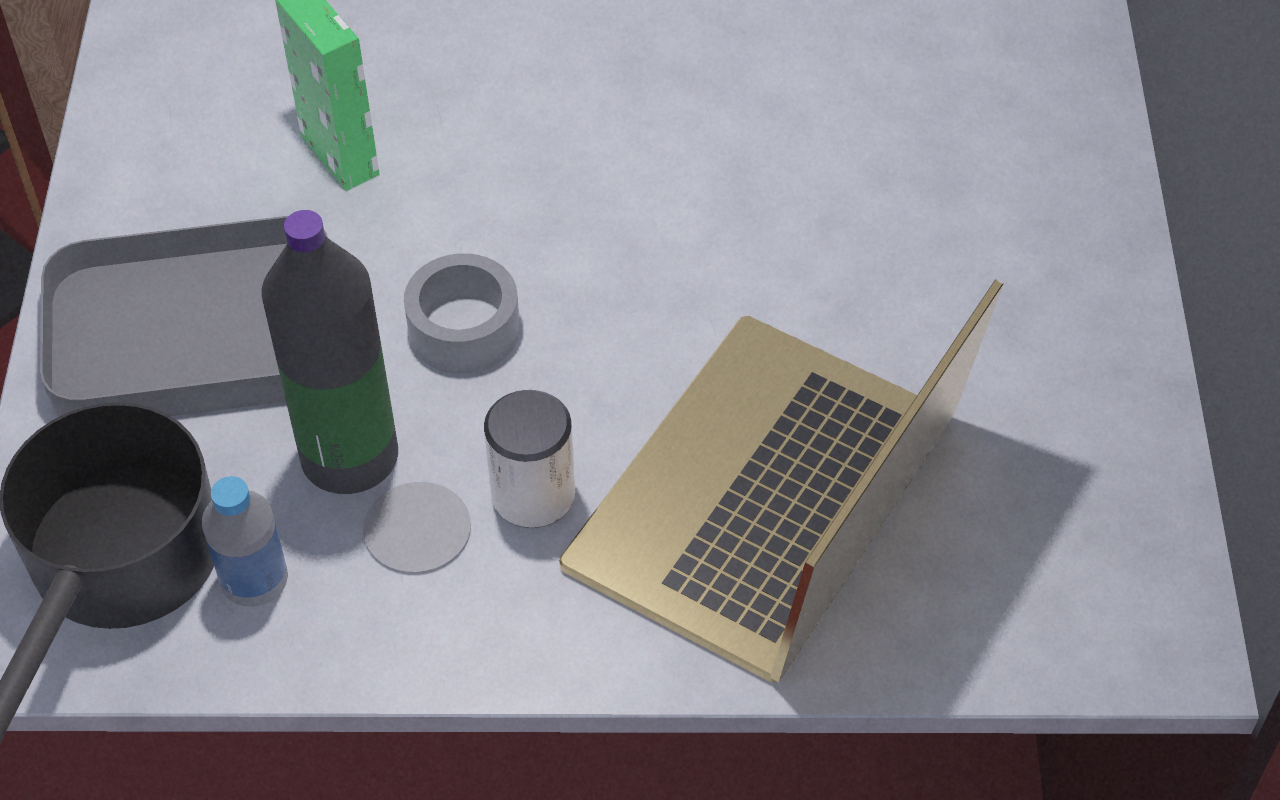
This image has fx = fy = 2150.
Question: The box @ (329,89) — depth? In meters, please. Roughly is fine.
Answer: 2.0 m

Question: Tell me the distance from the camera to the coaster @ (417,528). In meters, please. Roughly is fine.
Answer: 1.9 m

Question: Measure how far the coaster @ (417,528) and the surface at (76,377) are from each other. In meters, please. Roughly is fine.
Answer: 0.4 m

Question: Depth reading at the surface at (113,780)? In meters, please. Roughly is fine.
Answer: 2.8 m

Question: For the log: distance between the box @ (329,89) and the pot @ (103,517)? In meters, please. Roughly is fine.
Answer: 0.4 m

